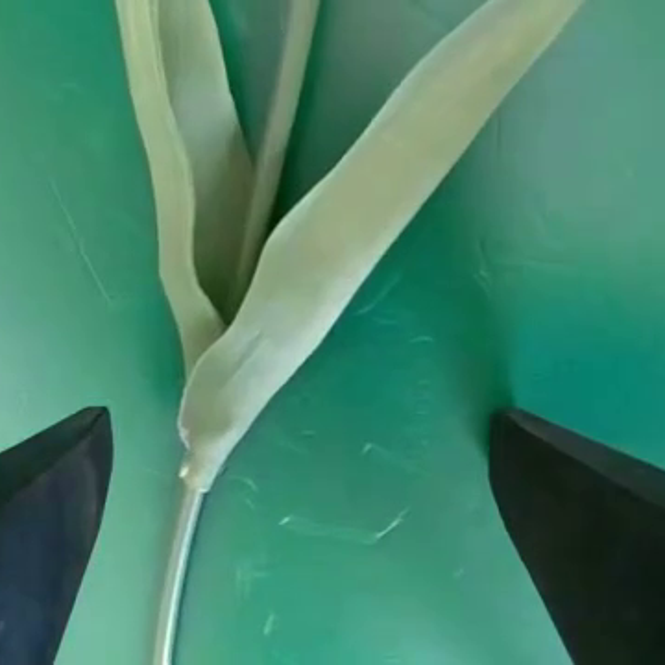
Relative to the jaws, the side-to-side position of the stem at (174,577) is 0.026 meters left.
The camera is separated from the stem at (174,577) by 0.125 meters.
To face the stem at (174,577) head-on, the arm should shift in its camera frame down.
